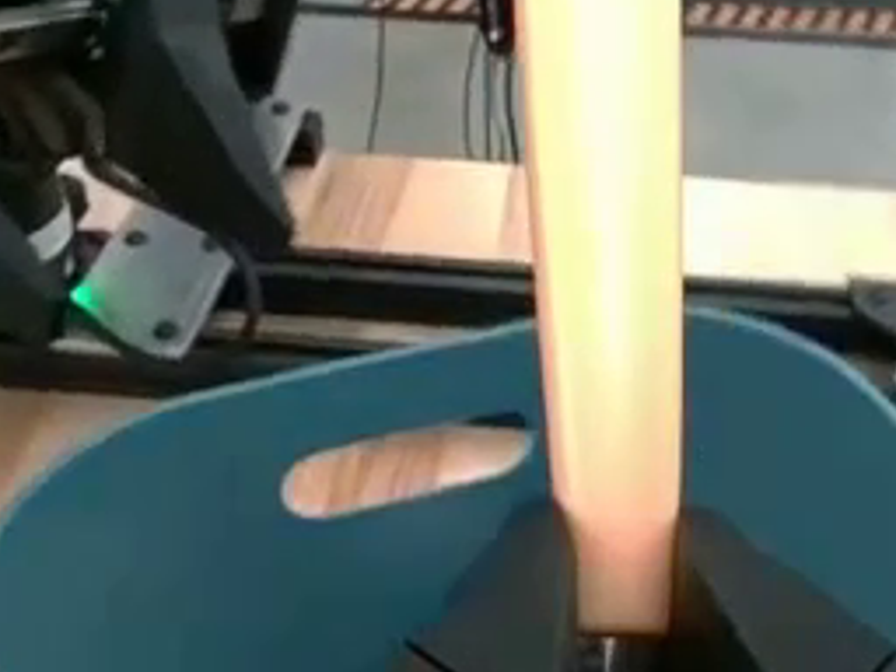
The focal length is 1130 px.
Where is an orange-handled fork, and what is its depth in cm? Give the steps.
Pixel: (600, 148)
Opposite edges: (526, 182), (680, 180)
Size in the image = sqrt((680 - 526)^2 + (182 - 180)^2) = 154 px
Physical size ≈ 1.3 cm
Depth = focal length * physical size / size in the image = 1130 * 1.3 / 154 = 9.5 cm
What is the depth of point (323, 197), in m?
0.50
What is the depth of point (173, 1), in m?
0.26
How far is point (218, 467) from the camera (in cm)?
24.6
